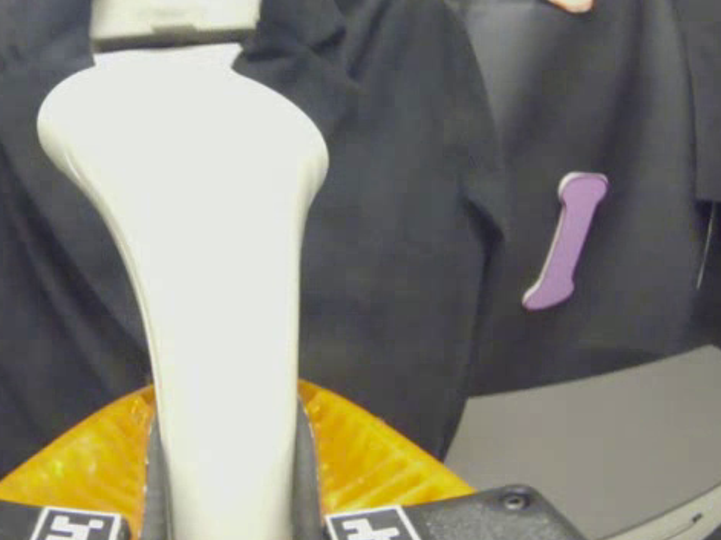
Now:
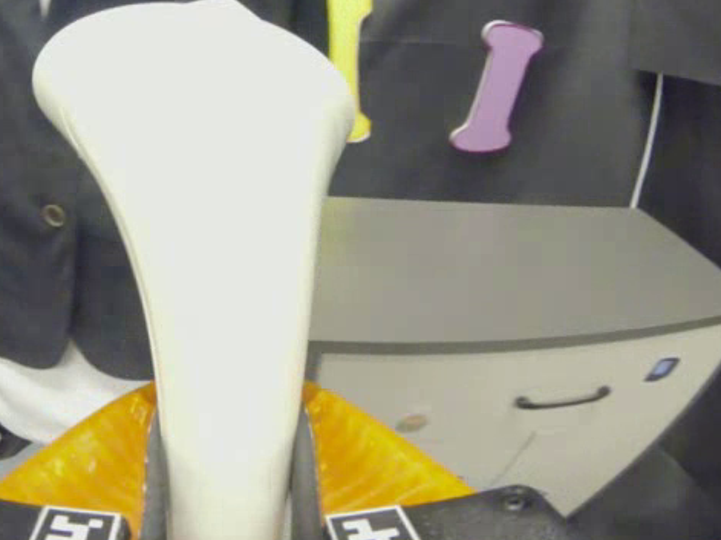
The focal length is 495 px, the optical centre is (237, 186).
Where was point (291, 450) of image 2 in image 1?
on the gripper
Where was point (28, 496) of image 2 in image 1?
on the gripper
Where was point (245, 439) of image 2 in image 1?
on the gripper
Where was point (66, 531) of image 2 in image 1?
on the gripper
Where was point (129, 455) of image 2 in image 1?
on the gripper
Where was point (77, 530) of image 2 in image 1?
on the gripper
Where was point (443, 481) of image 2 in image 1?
on the gripper
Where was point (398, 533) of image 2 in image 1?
on the gripper
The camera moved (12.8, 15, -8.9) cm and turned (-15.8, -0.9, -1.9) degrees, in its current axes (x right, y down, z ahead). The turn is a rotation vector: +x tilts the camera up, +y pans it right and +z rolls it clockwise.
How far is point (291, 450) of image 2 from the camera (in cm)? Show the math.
In image 1: it moves with the camera, so can't triangulate
Estimated depth ≈ 10.2 cm
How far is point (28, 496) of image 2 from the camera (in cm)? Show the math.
In image 1: it moves with the camera, so can't triangulate
Estimated depth ≈ 7.1 cm
